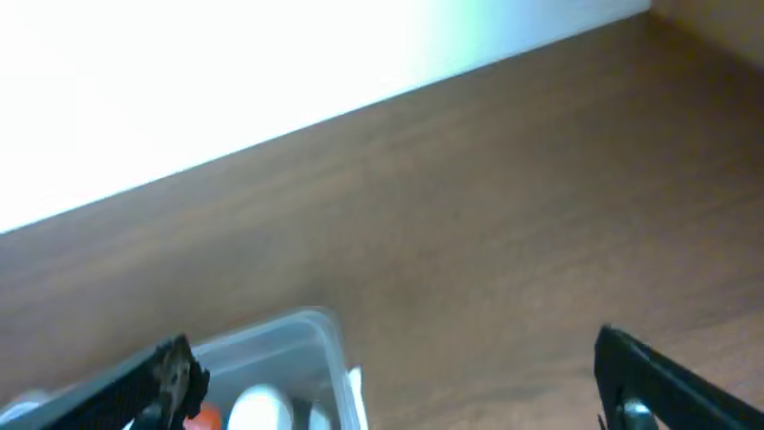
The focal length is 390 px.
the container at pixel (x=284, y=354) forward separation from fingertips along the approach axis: 14.7 cm
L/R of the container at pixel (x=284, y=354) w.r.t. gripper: left
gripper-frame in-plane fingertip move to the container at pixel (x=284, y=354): left by 7.1 cm, down by 14.4 cm
